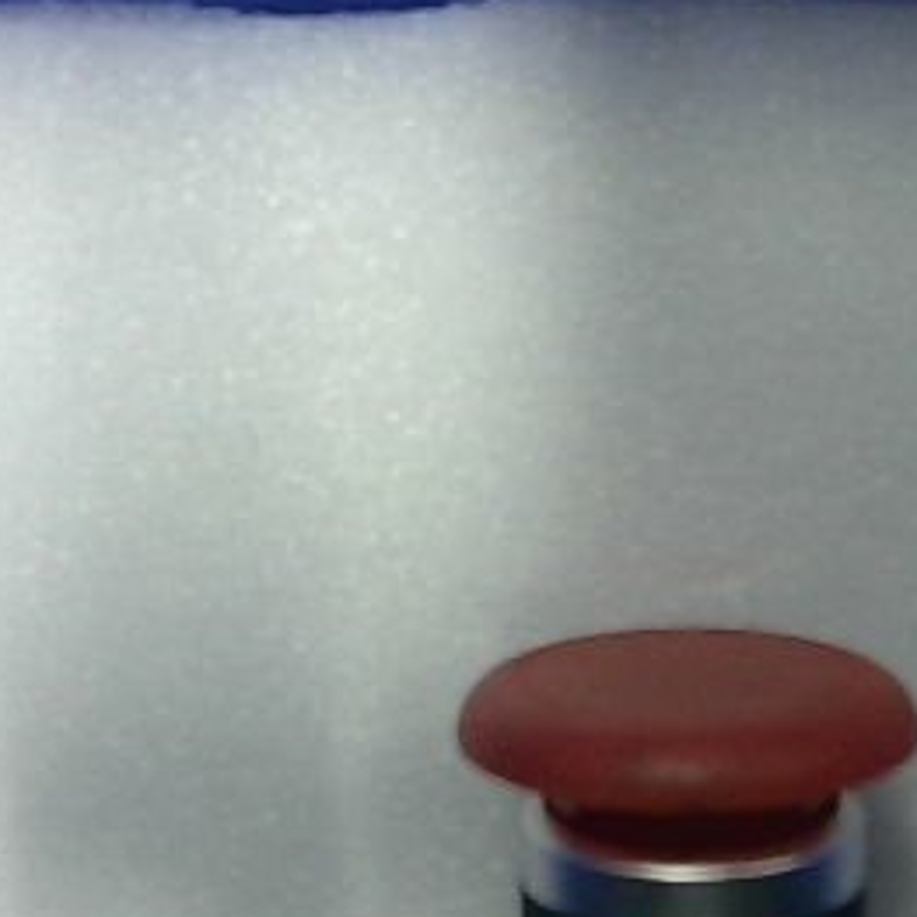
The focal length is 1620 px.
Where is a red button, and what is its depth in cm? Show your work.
Position in the image: (638, 726)
Endpoints: (460, 731), (914, 720)
Apparent size = √((914 - 460)² + (731 - 720)²) = 454 px
Actual size ≈ 3.8 cm
Depth = focal length · actual size / apparent size = 1620 · 3.8 / 454 = 13.6 cm
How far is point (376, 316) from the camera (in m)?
0.16
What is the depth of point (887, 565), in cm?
15.6
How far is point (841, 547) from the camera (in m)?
0.16
